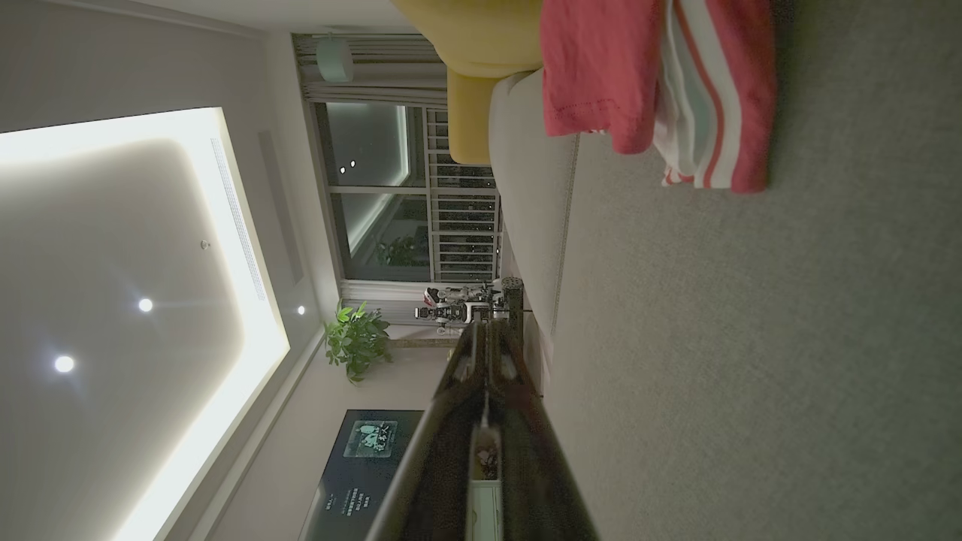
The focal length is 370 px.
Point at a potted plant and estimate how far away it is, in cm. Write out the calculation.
Pixel: (355, 336)
Edges: (354, 310), (361, 380)
Span in pixels = sqrt((361 - 354)^2 + (380 - 310)^2) = 70 px
True span ≈ 74.3 cm
Depth = focal length * true span / span in pixels = 370 * 74.3 / 70 = 392.7 cm
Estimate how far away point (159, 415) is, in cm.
228.7
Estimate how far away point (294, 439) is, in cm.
313.2
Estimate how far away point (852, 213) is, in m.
0.12
